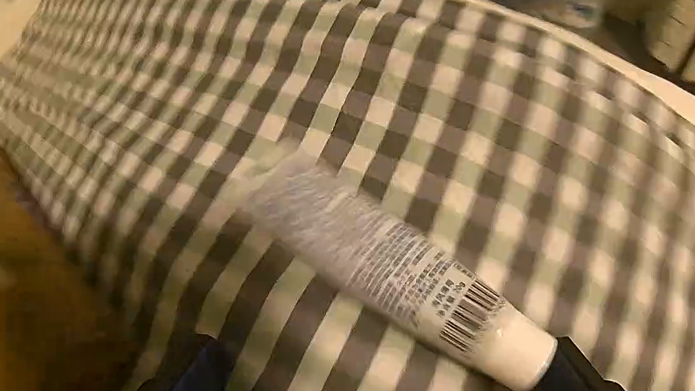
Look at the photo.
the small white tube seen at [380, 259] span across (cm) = 2.5
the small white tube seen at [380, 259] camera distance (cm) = 10.5
